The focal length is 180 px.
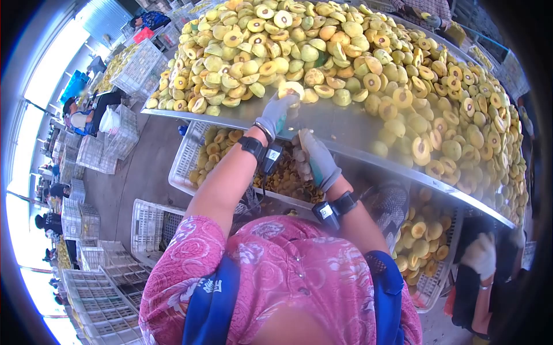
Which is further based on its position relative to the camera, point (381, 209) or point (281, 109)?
point (281, 109)

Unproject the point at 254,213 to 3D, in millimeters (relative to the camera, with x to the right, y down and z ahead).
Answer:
(-61, 105, 527)

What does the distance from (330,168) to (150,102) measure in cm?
90.0

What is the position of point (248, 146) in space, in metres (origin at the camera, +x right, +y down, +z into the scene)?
(-0.056, -0.068, 0.368)

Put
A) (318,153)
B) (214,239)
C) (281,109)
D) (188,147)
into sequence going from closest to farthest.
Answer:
(214,239), (318,153), (281,109), (188,147)

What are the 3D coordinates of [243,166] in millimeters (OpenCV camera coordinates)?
(-63, -26, 356)

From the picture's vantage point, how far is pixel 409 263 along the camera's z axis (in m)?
0.460

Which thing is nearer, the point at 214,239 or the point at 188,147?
the point at 214,239

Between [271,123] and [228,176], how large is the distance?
164mm

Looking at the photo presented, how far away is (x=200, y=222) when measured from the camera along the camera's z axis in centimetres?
25.0

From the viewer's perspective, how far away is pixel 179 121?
1.227 meters

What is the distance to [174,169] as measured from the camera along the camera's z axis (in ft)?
2.527

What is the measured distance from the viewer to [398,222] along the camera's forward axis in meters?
0.326

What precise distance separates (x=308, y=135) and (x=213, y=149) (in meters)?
0.636

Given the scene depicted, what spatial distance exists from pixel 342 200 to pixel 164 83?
91.5 cm

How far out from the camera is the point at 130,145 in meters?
1.268

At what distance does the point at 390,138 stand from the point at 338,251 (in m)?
0.348

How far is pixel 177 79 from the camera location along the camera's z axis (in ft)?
1.948

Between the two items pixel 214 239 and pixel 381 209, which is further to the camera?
pixel 381 209

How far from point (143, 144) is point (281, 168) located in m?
1.337

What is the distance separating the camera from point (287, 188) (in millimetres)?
711

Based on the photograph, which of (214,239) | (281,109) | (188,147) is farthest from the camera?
(188,147)

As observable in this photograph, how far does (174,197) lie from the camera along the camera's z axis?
1.054 m
